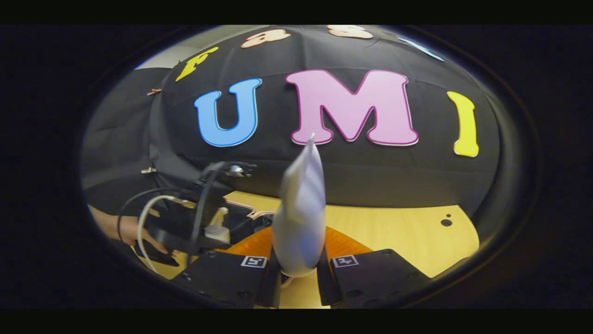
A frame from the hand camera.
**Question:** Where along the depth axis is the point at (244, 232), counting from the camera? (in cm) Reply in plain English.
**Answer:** From where the picture was taken, the point at (244, 232) is about 36.4 centimetres away.

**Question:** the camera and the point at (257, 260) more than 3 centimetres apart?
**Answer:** Yes

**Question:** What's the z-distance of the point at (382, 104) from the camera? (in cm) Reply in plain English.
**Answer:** The range from the camera to the point at (382, 104) is 31.7 centimetres.

